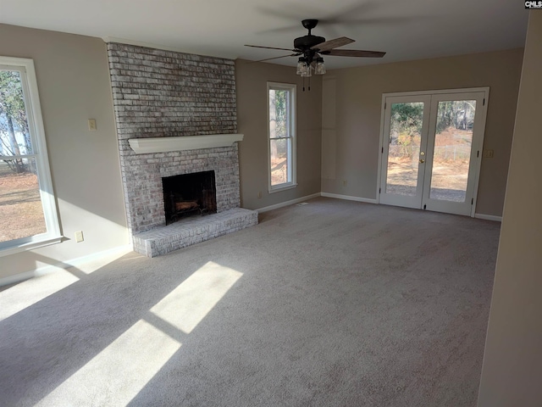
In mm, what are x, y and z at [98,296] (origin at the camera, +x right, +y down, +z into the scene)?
(-1605, 864, 3189)

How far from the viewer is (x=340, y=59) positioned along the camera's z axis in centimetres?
547

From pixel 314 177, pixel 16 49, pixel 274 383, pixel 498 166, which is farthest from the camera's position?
pixel 314 177

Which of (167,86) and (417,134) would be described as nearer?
(167,86)

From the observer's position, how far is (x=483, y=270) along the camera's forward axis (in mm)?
3596

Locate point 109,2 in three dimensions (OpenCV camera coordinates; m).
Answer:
(-1.28, -1.59, 2.71)

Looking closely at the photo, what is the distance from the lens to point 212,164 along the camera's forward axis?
5074 mm

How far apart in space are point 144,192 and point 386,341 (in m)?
3.26

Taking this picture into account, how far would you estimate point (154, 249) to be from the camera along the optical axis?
13.4 ft

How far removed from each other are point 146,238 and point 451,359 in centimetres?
333

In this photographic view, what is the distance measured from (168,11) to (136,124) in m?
1.55

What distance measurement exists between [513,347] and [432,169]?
16.4 feet

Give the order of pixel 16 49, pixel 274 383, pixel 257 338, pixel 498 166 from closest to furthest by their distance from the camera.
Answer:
pixel 274 383 → pixel 257 338 → pixel 16 49 → pixel 498 166

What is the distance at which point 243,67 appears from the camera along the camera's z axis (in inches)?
210

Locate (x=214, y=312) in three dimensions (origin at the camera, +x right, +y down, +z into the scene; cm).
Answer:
(-47, 91, 288)

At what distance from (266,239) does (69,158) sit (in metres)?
2.51

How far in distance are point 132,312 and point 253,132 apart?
3.60 m

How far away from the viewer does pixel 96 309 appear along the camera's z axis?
296 cm

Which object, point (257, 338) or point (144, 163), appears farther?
point (144, 163)

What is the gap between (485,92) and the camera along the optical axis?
5102mm

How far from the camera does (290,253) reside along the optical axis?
4.16m

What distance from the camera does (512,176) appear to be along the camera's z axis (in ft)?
3.75

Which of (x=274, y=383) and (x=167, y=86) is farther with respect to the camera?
(x=167, y=86)
